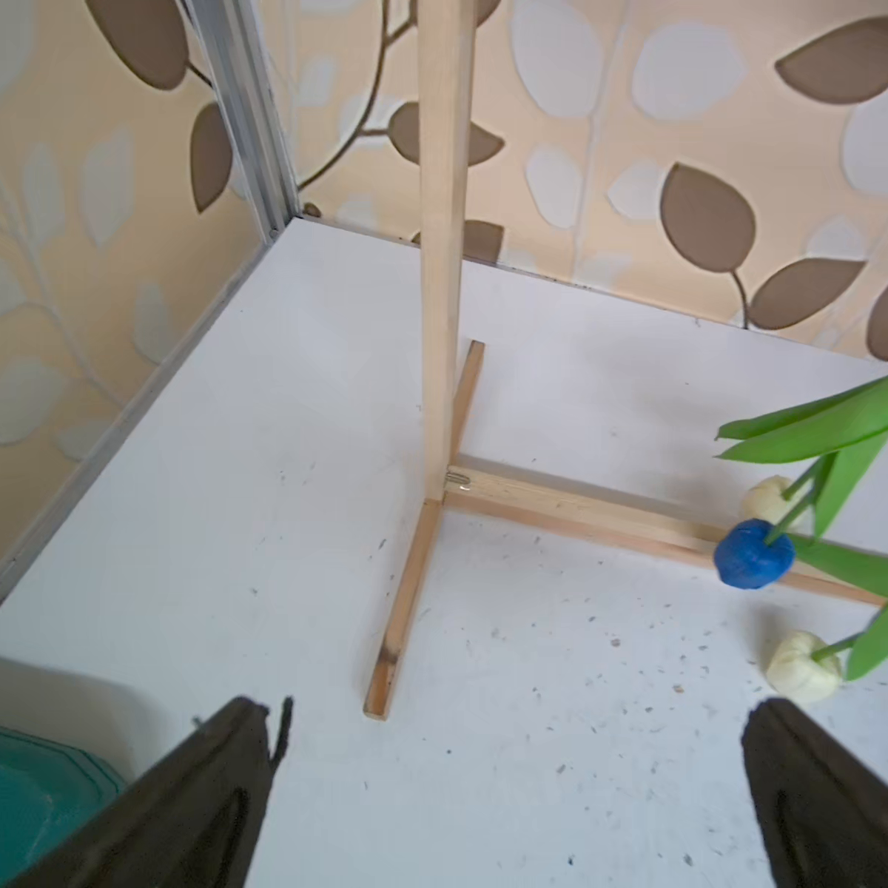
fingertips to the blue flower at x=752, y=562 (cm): 25.3
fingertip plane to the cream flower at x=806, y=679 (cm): 14.5
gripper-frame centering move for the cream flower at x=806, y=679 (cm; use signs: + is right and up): [18.0, -16.8]
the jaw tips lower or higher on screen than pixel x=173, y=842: higher
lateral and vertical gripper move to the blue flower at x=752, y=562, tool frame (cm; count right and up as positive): [14.6, -10.9]
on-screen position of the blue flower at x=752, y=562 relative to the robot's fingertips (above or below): above
